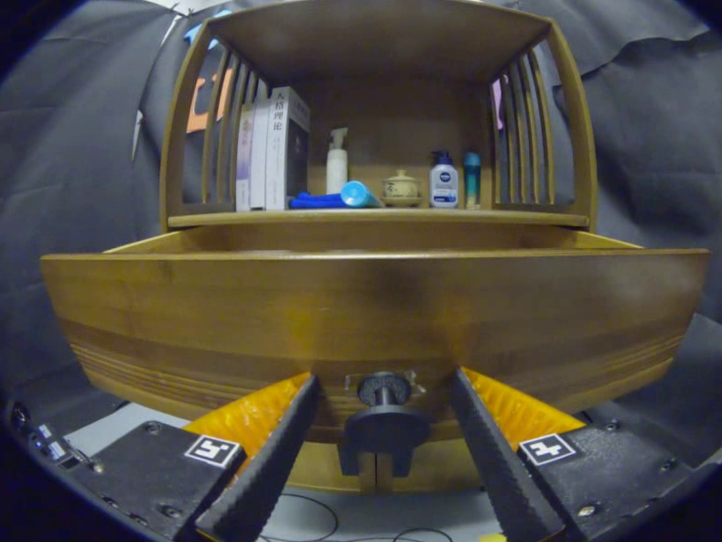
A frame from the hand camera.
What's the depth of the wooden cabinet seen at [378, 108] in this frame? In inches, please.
22.1in

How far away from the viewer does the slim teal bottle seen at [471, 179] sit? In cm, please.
58.0cm

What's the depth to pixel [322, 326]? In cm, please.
14.0cm

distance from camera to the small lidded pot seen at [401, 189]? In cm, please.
54.1cm

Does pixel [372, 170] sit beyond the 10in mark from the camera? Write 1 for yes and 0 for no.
1

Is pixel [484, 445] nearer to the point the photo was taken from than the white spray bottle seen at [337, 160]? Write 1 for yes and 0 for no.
1

